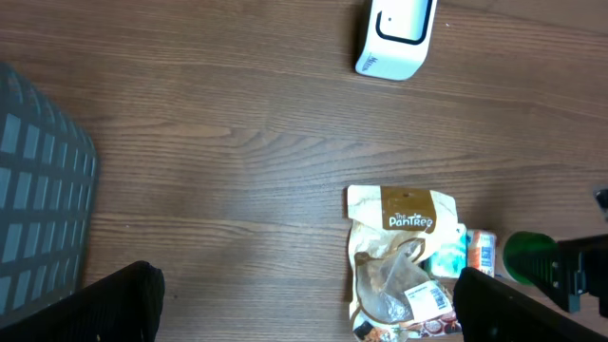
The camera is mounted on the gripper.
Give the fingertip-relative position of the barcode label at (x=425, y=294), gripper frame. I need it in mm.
right 145; down 225; forward 198
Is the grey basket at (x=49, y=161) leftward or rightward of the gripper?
left
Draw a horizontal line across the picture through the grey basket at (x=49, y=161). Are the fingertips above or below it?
below
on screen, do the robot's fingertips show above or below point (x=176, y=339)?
above
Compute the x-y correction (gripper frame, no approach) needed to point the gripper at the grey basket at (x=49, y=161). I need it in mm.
left 213; down 31
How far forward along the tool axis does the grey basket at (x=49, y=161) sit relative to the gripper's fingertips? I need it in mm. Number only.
161
